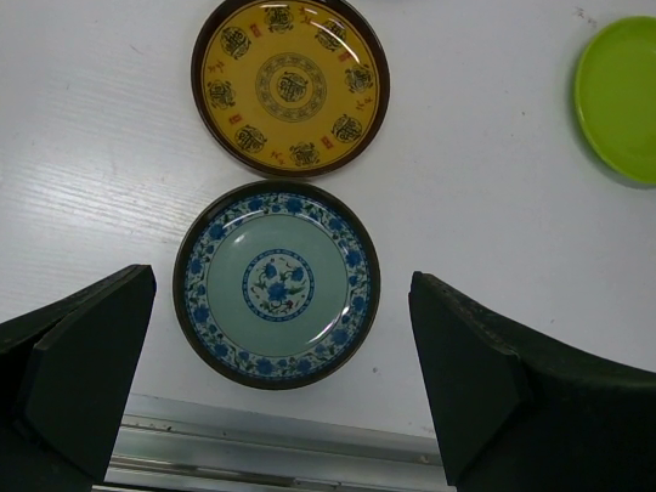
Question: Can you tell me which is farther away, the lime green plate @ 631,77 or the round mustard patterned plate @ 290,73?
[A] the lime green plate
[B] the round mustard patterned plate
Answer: A

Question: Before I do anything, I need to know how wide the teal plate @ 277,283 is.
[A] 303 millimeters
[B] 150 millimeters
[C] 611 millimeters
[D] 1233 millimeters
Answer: B

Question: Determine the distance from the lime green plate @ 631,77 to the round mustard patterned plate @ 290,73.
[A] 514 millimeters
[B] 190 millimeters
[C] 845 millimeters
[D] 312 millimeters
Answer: D

